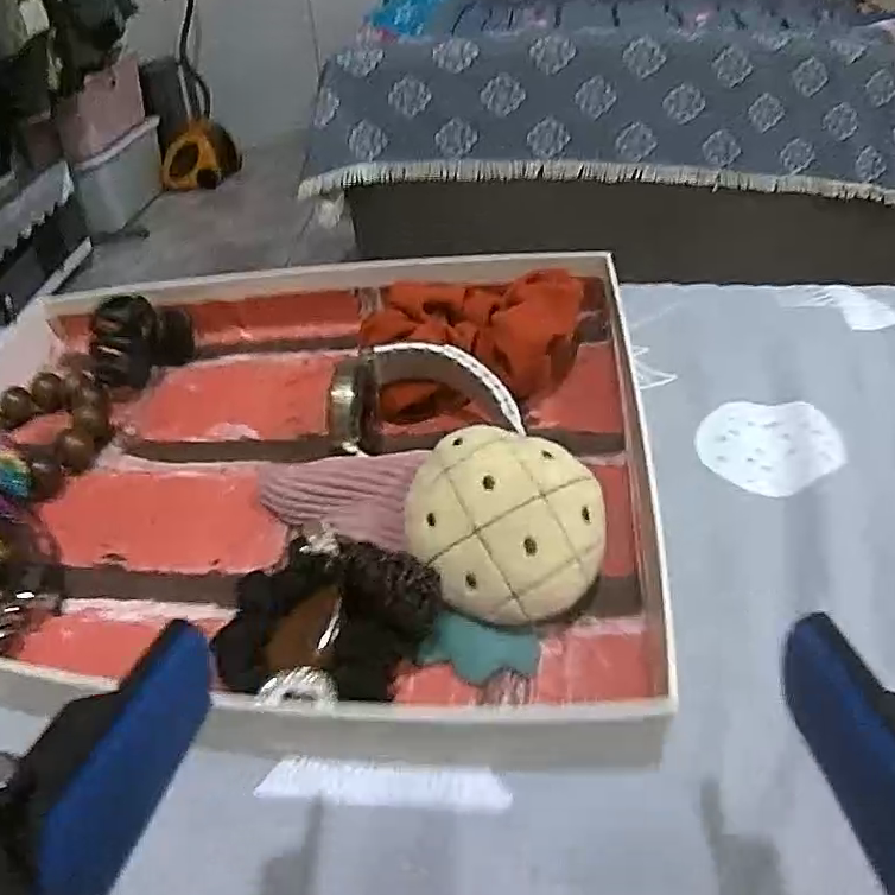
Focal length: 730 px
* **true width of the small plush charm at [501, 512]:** 6 cm
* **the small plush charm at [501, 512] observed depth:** 20 cm
